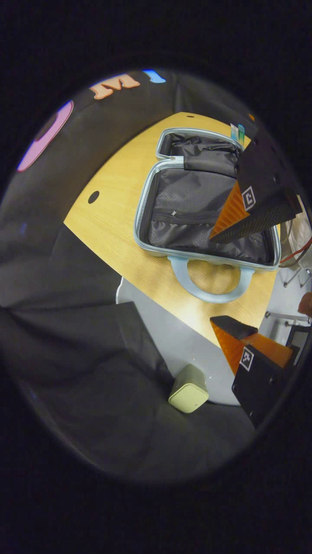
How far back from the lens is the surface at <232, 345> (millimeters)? around 78 millimetres
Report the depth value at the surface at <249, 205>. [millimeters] around 53 millimetres
